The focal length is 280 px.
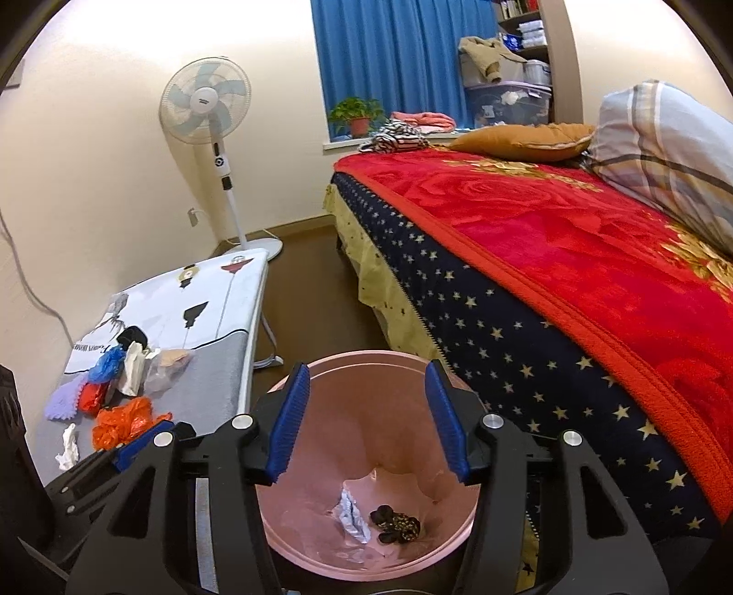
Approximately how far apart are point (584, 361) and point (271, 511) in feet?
0.990

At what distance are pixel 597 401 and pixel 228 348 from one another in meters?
0.399

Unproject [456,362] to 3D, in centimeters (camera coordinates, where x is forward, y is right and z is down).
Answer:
(28.7, 9.8, 6.6)

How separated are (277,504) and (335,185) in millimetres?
1025

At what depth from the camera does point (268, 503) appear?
219 mm

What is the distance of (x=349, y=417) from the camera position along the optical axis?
14.09 inches

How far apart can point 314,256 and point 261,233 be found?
42.4cm

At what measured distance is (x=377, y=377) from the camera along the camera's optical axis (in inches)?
13.30

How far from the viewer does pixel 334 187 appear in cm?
105.1

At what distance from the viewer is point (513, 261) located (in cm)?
21.4

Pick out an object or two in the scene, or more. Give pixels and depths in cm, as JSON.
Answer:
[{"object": "crumpled white paper", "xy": [352, 510], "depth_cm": 36.8}]

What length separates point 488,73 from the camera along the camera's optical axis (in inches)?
57.89

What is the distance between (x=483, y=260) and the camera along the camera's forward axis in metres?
0.230

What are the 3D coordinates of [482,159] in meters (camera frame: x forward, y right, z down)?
(0.689, 0.335, -0.407)

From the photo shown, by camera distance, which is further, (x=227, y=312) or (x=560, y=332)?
(x=227, y=312)

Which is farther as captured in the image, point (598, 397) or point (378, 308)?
point (378, 308)

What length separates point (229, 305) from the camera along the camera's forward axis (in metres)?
0.439

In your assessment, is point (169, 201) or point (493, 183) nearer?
point (493, 183)
